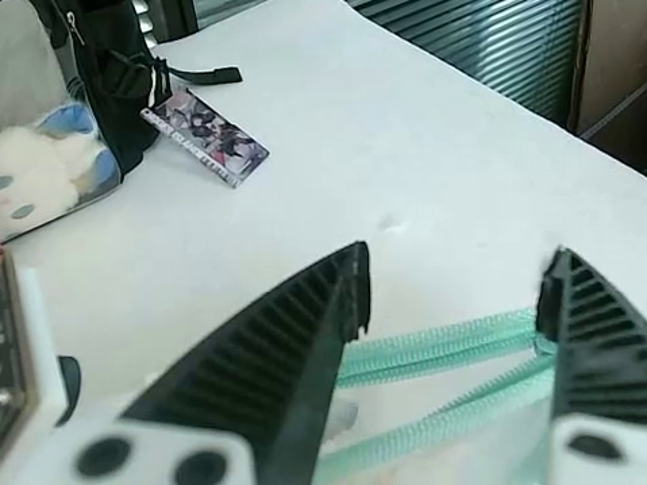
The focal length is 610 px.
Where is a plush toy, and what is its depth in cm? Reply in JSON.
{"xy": [26, 177], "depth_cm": 42.2}
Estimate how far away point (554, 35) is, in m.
1.234
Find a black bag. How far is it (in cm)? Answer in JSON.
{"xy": [108, 41], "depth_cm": 45.7}
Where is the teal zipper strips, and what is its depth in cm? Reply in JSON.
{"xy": [445, 357], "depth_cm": 16.1}
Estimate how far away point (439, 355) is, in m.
0.161
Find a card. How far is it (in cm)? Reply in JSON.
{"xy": [208, 127], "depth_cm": 51.8}
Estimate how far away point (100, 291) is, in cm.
42.2
